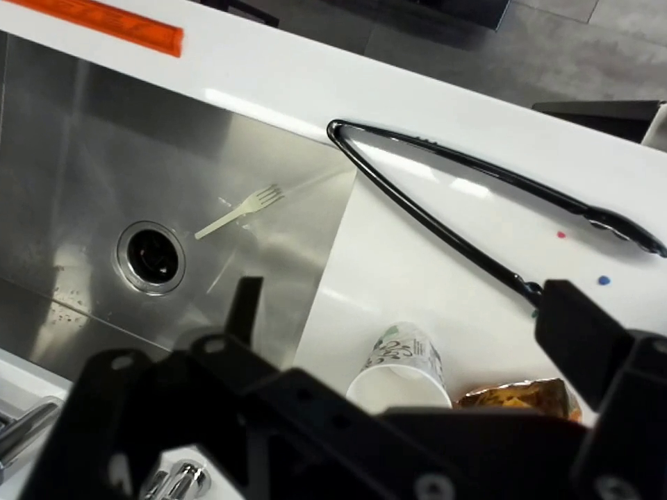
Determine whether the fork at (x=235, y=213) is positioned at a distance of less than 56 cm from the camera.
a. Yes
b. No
b
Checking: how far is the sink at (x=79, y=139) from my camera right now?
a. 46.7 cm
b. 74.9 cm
b
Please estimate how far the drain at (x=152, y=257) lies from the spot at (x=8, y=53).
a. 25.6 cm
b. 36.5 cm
b
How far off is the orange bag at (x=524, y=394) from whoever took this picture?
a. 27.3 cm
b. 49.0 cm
b
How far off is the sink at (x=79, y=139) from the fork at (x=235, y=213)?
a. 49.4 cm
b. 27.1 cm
b
